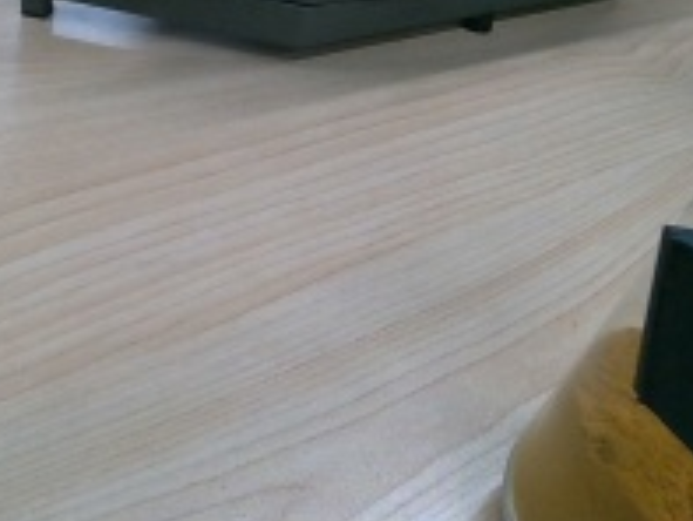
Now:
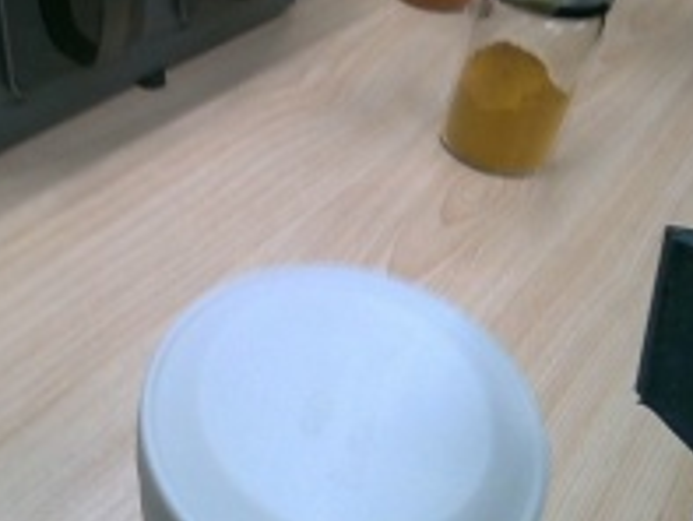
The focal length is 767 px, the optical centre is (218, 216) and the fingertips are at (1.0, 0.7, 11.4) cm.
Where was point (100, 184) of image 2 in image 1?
[430, 93]
